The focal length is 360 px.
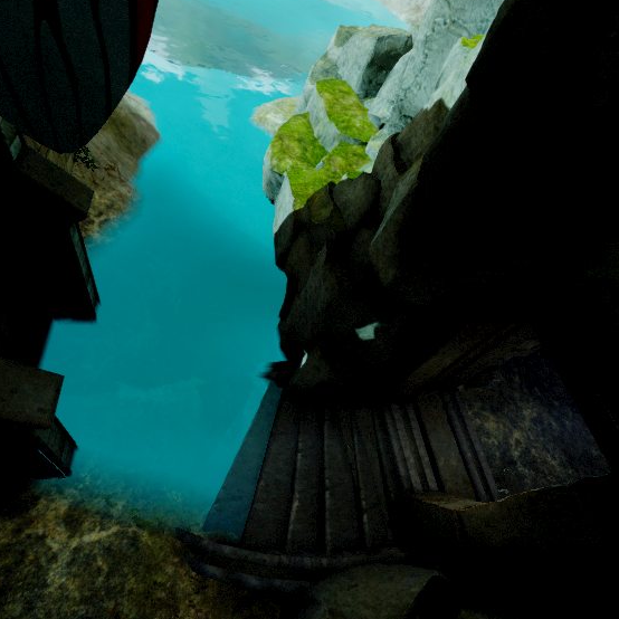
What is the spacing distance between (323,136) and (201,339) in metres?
7.01

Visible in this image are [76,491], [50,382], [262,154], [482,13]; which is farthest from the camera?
[262,154]

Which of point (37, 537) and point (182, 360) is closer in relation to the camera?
point (37, 537)

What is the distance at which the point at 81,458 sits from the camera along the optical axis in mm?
6728

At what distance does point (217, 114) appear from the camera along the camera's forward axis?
1572 centimetres

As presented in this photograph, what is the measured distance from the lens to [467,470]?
21.9ft

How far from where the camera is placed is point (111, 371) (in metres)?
8.11

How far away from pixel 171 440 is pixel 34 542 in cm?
259

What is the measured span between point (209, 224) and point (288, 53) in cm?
2953

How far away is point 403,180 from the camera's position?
5.64 m

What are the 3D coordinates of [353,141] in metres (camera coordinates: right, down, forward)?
(1.27, -4.80, 10.42)

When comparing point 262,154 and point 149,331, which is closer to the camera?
point 149,331

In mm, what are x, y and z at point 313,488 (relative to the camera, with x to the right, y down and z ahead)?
(79, 3500, 6824)

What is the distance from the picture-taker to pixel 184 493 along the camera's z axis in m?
6.83

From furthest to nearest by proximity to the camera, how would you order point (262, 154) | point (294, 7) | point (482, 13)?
point (294, 7) → point (262, 154) → point (482, 13)

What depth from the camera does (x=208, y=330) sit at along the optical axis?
9578mm

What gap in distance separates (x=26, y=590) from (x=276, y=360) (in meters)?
6.16

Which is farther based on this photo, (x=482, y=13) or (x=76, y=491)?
(x=482, y=13)

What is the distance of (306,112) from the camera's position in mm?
11985

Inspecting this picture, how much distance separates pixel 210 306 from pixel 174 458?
4.18 m

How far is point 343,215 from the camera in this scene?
740 cm

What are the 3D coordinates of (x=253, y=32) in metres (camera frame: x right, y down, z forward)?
(-5.13, -25.22, 33.84)

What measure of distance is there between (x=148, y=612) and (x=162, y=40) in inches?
1557
